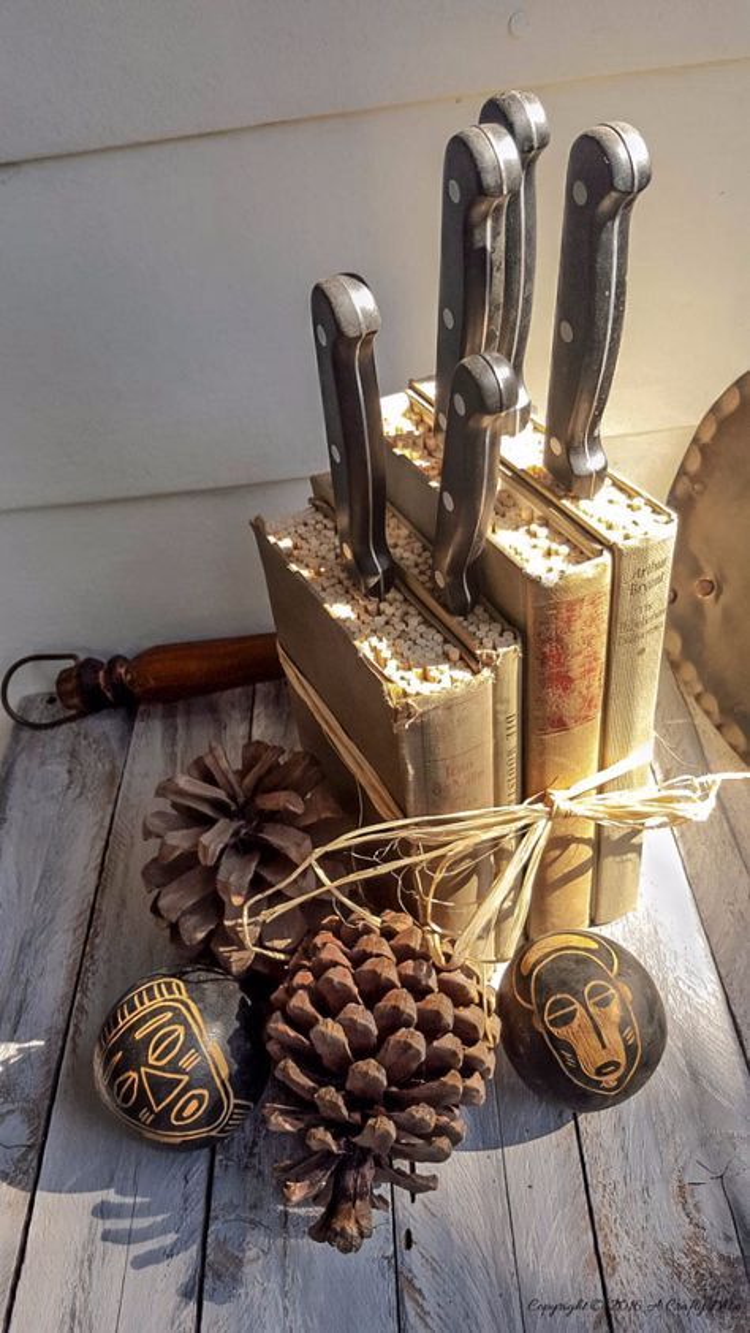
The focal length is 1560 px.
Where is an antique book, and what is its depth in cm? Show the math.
Location: (549, 632)
Endpoints: (402, 394), (587, 922)
Span in pixels = √((587 − 402)² + (922 − 394)²) = 559 px
Real span ≈ 18.3 cm
Distance from the camera = focal length × real span / span in pixels = 1560 × 18.3 / 559 = 51.1 cm
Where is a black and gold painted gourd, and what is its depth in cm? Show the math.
Location: (581, 1020)
Endpoints: (540, 938), (622, 1101)
Span in pixels = √((622 − 540)² + (1101 − 938)²) = 182 px
Real span ≈ 6.0 cm
Distance from the camera = focal length × real span / span in pixels = 1560 × 6.0 / 182 = 51.4 cm
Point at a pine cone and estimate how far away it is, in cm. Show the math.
Location: (372, 1067)
Endpoints: (344, 1251), (397, 912)
Span in pixels = √((397 − 344)² + (1251 − 912)²) = 343 px
Real span ≈ 10.8 cm
Distance from the camera = focal length × real span / span in pixels = 1560 × 10.8 / 343 = 49.1 cm
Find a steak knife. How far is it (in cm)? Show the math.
Location: (592, 300)
Endpoints: (570, 489), (614, 122)
Span in pixels = √((614 − 570)² + (489 − 122)²) = 370 px
Real span ≈ 11.3 cm
Distance from the camera = focal length × real span / span in pixels = 1560 × 11.3 / 370 = 47.6 cm
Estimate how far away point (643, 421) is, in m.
0.688
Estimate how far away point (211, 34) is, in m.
0.556
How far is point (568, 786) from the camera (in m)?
0.541
